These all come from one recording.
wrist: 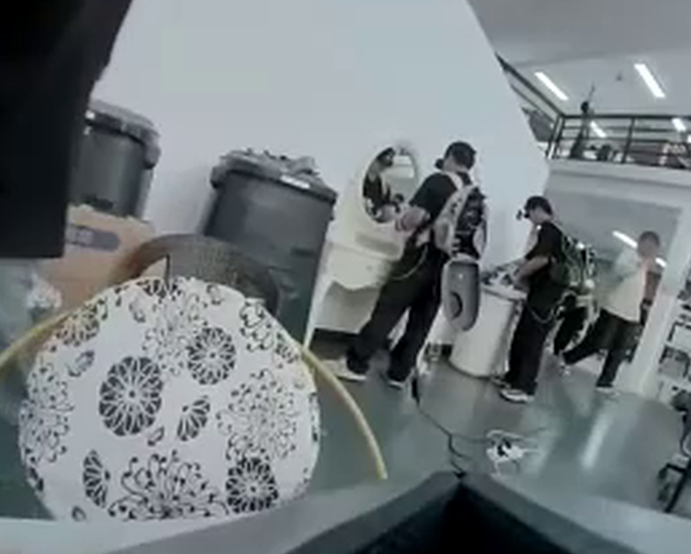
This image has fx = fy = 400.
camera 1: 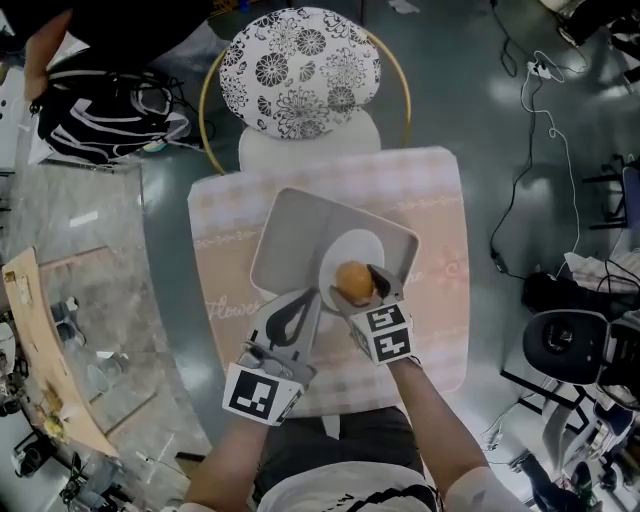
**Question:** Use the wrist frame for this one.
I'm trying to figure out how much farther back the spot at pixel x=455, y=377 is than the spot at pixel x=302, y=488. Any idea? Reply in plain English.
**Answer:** The spot at pixel x=455, y=377 is farther by 2.41 m.

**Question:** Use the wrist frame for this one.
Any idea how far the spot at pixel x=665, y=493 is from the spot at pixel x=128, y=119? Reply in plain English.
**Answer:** It comes to 3.22 m.

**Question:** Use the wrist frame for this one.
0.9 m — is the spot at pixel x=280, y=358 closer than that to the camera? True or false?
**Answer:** true

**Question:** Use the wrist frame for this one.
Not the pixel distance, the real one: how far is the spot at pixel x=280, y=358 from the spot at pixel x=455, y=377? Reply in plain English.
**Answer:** About 2.65 m, straight-line.

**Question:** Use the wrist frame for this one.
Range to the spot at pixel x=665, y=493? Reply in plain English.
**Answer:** Estimated at 1.68 m.

